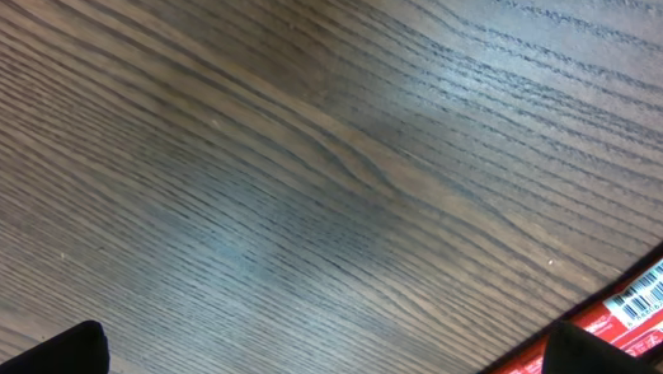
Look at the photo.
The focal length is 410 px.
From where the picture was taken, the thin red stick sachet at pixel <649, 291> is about 6.6 in away.
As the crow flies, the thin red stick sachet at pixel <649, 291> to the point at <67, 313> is 10.3 in.
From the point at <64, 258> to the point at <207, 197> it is 3.1 in.
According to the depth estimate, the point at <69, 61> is 6.2 in from the camera.
